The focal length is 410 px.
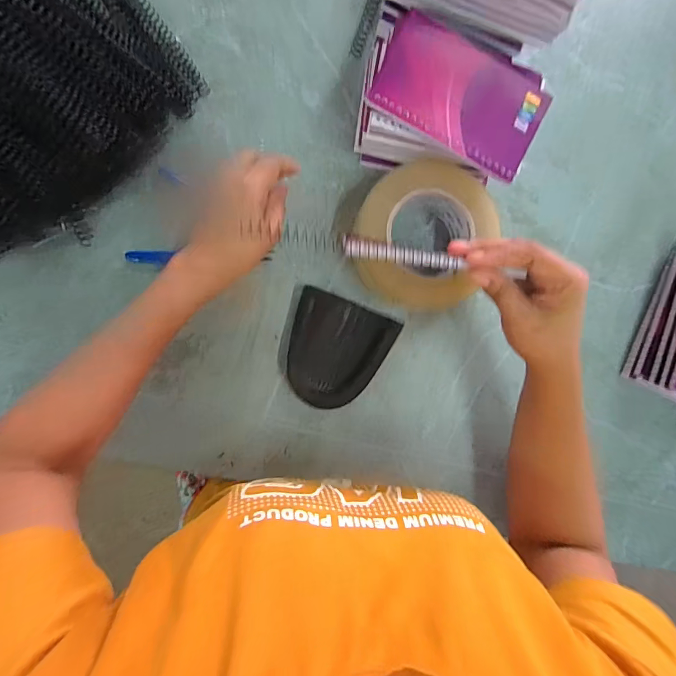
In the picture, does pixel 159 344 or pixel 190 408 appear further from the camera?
pixel 190 408

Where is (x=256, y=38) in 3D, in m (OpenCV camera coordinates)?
(-0.078, -0.288, 0.395)

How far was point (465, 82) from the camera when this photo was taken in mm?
324

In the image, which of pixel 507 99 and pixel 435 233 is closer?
pixel 507 99

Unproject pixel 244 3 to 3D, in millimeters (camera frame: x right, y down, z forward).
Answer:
(-90, -321, 394)

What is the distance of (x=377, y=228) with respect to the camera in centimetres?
36.6

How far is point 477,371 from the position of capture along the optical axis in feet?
1.393

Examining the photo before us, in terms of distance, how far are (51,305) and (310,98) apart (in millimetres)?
318

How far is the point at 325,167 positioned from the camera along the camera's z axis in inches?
15.87

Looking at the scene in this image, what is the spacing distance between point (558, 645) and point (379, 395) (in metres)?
0.240

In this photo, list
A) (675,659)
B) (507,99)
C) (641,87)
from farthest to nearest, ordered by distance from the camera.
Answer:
1. (641,87)
2. (507,99)
3. (675,659)

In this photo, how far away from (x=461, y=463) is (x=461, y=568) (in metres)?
0.184

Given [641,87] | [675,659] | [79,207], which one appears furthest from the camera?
[641,87]

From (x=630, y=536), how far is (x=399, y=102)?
0.506 meters

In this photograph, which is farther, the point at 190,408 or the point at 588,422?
the point at 588,422

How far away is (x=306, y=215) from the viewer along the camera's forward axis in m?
0.405

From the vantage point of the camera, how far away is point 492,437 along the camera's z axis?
433 mm

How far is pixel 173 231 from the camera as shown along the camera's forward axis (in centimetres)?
39.6

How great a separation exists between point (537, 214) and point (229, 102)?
327mm

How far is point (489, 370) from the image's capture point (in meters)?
0.425

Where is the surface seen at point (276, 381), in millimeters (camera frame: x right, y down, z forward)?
(-61, 43, 411)

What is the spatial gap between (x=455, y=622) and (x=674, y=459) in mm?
388

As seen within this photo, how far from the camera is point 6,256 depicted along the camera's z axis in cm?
36.0
